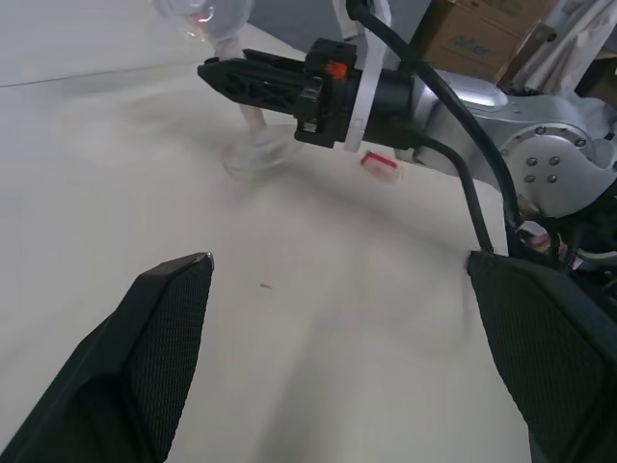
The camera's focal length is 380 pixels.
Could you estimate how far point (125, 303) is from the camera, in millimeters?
I'd say 69 millimeters.
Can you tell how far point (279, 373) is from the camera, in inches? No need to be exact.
Somewhere near 7 inches.
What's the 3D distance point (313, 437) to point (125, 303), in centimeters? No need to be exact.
I'd say 12 centimeters.
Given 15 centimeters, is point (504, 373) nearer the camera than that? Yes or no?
Yes.
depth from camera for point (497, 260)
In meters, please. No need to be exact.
Close to 0.09 meters.
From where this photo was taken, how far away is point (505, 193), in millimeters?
I'd estimate 208 millimeters.
